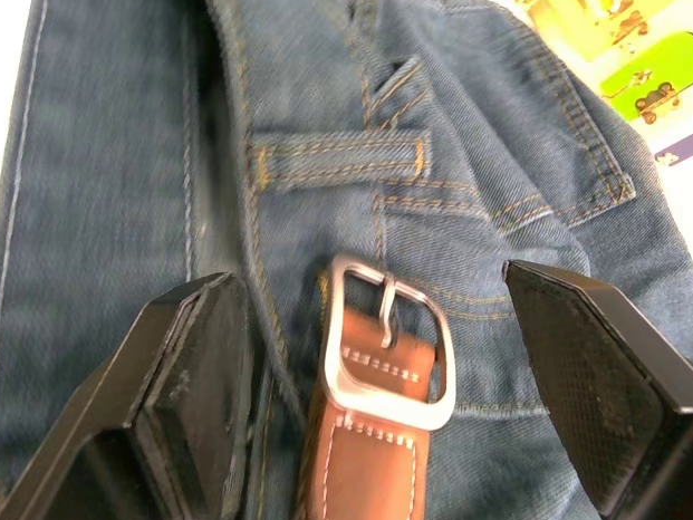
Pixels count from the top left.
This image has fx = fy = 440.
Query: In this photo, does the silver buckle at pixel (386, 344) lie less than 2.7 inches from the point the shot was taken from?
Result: no
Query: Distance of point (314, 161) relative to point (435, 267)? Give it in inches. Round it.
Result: 2 inches
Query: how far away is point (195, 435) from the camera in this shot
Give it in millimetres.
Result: 65 millimetres
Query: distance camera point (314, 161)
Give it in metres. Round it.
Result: 0.13 metres
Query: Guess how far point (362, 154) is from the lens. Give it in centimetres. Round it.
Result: 14 centimetres
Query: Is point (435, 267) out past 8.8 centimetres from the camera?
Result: yes
